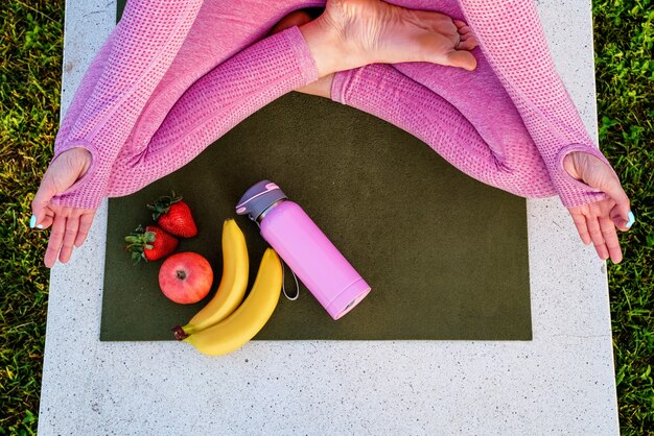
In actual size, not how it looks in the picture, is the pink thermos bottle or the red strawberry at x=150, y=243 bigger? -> The pink thermos bottle.
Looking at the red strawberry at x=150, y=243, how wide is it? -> Approximately 0.05 m.
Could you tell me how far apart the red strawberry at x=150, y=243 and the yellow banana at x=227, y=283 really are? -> Approximately 0.12 m.
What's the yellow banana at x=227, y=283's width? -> Approximately 0.04 m.
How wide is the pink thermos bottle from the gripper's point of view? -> Approximately 0.07 m.
